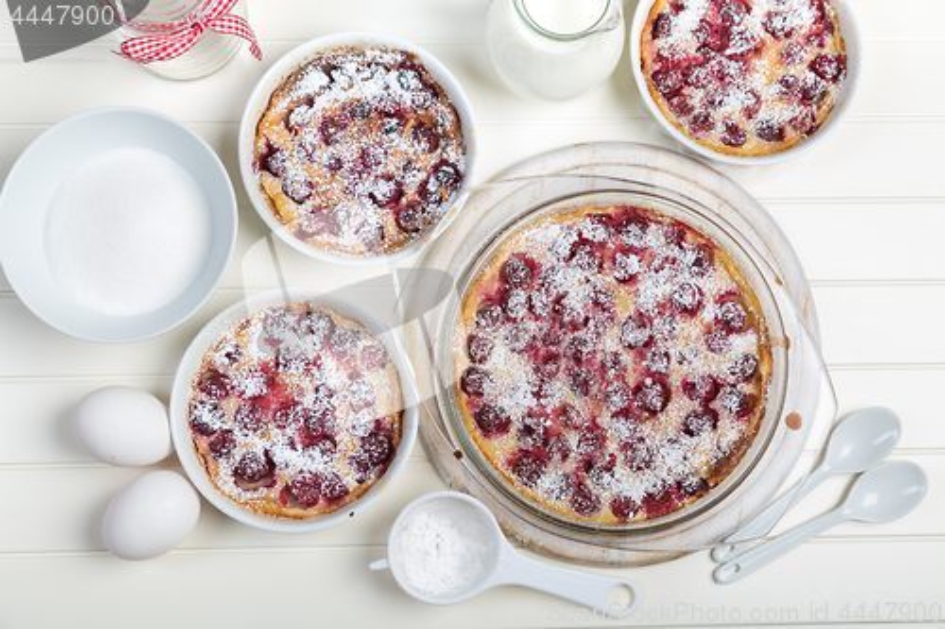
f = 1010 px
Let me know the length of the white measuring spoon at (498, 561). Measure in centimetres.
15.2 cm
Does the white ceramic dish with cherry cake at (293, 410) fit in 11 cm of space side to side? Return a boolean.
false
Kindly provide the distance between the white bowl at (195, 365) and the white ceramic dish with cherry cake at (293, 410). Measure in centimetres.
6.4 cm
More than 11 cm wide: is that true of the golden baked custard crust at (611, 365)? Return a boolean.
true
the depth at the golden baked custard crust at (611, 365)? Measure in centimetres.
57.2 cm
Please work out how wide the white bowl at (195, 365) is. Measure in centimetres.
14.4 cm
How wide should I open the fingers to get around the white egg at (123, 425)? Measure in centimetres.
4.5 cm
